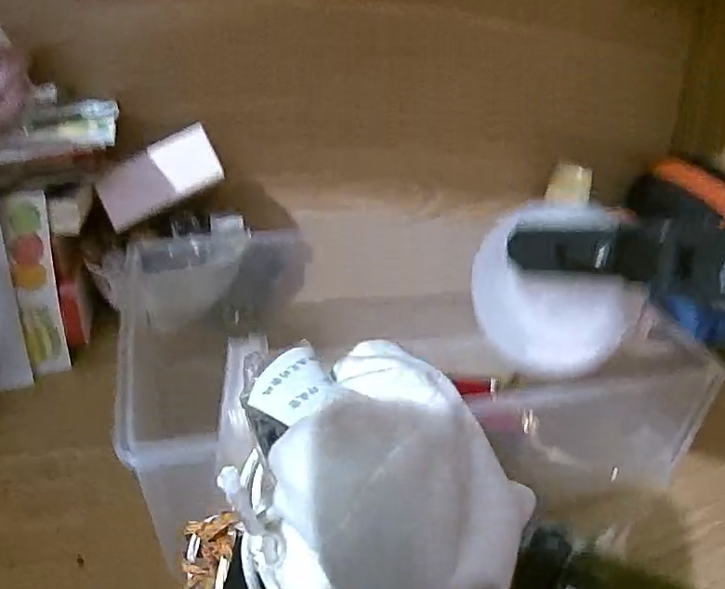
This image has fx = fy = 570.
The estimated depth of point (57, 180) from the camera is 0.26m.
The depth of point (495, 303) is 0.21m.
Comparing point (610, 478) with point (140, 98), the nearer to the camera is point (610, 478).
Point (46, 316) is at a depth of 0.28m.
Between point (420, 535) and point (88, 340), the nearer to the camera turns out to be point (420, 535).
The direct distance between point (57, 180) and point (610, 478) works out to 0.31m.
